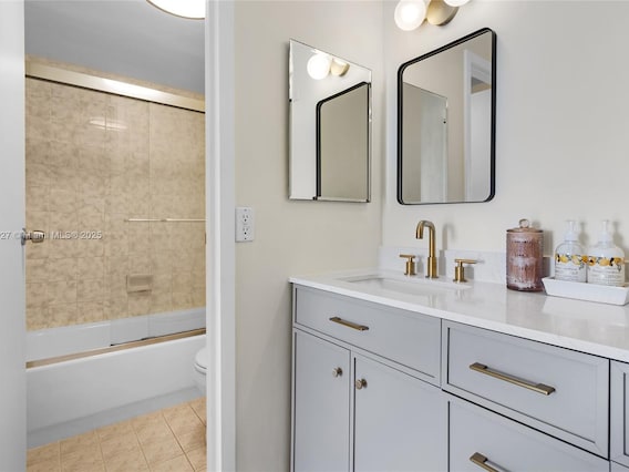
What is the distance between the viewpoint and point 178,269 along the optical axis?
3187 mm

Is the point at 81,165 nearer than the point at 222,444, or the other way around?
the point at 222,444

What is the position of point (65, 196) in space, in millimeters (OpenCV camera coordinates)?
(-1838, -290, 2650)

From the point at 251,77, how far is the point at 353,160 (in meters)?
0.58

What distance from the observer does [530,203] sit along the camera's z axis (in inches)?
50.7

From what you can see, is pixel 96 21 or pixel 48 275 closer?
pixel 96 21

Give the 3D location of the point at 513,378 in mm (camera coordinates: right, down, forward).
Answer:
(440, 315, 794)

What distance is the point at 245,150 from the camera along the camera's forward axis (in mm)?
1323

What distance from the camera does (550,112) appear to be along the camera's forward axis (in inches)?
48.5

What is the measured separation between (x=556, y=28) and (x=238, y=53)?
3.60 feet

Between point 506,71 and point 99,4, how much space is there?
213 cm

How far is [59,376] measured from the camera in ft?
6.12

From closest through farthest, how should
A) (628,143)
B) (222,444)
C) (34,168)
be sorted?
(628,143) < (222,444) < (34,168)

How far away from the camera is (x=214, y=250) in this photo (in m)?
1.28

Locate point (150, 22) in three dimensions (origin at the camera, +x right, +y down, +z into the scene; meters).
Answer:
(-0.99, -1.29, 2.16)

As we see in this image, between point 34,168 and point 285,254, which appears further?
point 34,168

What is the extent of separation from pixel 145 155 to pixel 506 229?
109 inches

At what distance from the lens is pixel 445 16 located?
4.94 ft

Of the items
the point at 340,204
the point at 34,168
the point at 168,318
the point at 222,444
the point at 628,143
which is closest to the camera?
the point at 628,143

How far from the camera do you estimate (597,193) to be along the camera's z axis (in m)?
1.13

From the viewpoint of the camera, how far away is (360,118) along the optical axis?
167 cm

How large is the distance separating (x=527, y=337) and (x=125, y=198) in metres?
2.97

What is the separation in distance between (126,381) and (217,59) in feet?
6.00
